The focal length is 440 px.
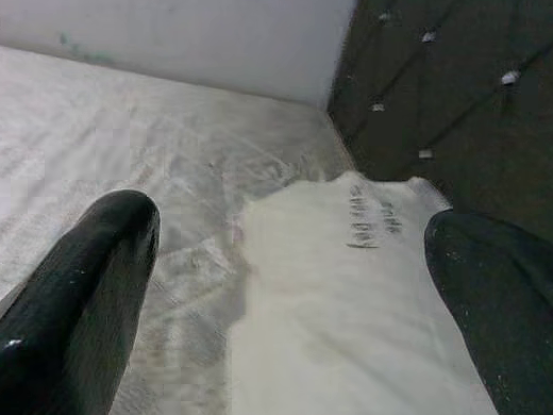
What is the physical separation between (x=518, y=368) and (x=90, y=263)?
7.3cm

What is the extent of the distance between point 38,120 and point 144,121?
0.227m

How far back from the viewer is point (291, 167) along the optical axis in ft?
3.299

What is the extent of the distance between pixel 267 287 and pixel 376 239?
141 mm

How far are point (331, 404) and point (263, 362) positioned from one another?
8.3cm

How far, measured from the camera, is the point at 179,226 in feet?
2.382

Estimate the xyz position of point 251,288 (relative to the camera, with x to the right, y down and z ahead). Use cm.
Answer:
(-3.0, 9.4, 50.4)

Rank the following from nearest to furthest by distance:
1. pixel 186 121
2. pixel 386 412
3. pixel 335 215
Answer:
pixel 386 412, pixel 335 215, pixel 186 121

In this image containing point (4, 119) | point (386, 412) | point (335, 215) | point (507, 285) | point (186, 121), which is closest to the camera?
point (507, 285)

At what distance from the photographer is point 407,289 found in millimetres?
442

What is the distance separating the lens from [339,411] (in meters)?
0.344

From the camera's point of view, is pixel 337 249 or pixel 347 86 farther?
pixel 347 86

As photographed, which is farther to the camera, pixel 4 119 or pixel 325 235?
pixel 4 119

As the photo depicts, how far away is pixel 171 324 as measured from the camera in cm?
55.4

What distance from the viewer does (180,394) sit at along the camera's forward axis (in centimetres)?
47.7

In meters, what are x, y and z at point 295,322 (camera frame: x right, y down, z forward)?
(0.018, 0.113, 0.426)

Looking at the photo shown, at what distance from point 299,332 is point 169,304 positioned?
0.766 ft

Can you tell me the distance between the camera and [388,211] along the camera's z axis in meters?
0.572

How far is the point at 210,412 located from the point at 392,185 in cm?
40.8

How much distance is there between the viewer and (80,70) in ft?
4.003

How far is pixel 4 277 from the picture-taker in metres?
0.548

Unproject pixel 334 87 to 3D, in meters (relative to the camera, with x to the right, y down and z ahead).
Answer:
(0.179, -0.372, 1.327)

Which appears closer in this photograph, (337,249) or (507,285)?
(507,285)
